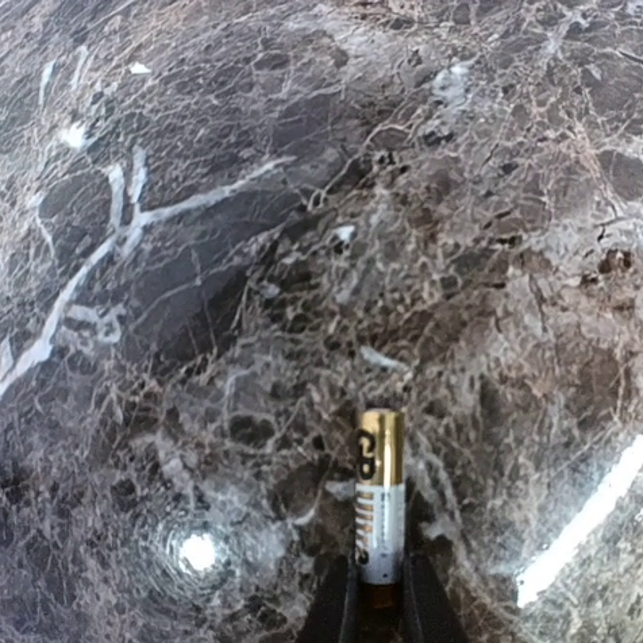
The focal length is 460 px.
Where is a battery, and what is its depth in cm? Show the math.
Location: (380, 489)
Opposite edges: (355, 508), (404, 508)
Size in pixels = 404 − 355 = 49 px
Physical size ≈ 1.0 cm
Distance from the camera = focal length × physical size ÷ size in pixels = 460 × 1.0 ÷ 49 = 9.4 cm
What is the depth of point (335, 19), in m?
0.124
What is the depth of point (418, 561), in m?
0.085
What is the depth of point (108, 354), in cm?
10.8
